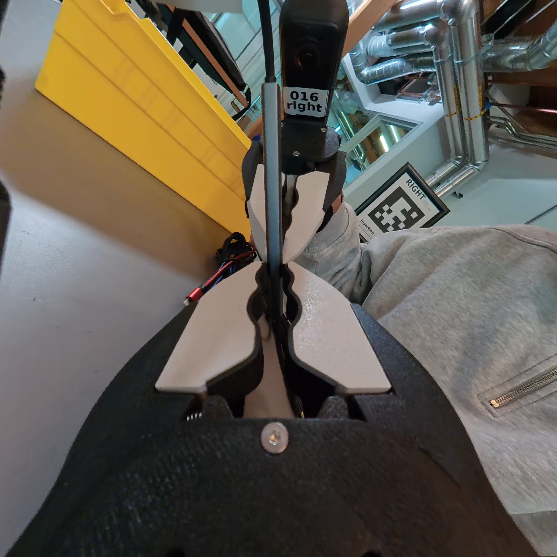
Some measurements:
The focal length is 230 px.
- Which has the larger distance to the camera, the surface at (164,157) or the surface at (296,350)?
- the surface at (164,157)
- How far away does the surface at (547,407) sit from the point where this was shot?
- 229 millimetres
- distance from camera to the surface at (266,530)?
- 39 millimetres
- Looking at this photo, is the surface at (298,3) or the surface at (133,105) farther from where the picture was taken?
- the surface at (133,105)
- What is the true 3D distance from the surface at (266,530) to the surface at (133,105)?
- 306 millimetres
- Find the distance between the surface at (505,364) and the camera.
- 256 millimetres
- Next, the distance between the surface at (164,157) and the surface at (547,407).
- 471 millimetres
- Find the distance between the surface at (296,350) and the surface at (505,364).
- 311 millimetres
